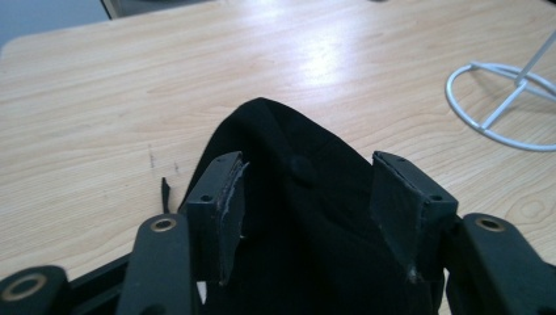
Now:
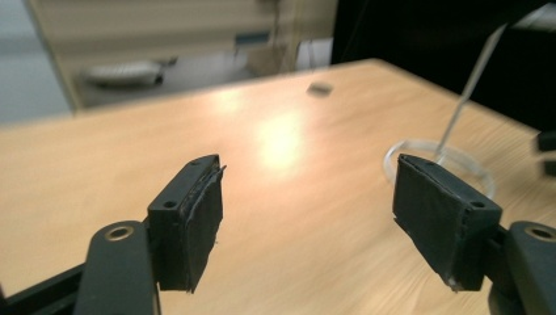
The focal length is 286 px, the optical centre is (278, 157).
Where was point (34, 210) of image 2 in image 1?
[74, 120]
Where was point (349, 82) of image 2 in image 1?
out of view
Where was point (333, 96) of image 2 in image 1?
[391, 3]
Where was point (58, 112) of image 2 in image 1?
[95, 20]
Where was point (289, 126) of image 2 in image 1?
[335, 39]
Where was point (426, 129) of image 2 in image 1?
[506, 48]
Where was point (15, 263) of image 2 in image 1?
[62, 168]
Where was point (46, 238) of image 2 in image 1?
[86, 148]
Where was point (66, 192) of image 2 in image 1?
[101, 103]
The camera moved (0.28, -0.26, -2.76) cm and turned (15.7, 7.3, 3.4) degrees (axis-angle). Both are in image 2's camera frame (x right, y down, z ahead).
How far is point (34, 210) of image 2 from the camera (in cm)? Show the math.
In image 1: (74, 120)
Lens distortion: small
Corrected for the turn = (74, 120) rotated by (-15.7, -7.3, -3.4) degrees = (11, 214)
Shift in x = 11 − 34 = -23 px
Pixels from centre = 11 − 278 = -267 px
Depth = (focal length × move right − pixels from centre × move ahead) ÷ shift = (286 × 0.28 − (-267) × (-2.76)) ÷ (-23) = (80.08 − 736.92) ÷ (-23) = -656.84 ÷ (-23) = 28.6 cm
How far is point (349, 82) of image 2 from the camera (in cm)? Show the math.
In image 1: out of view, so can't triangulate
Depth by eye ≈ 62.0 cm
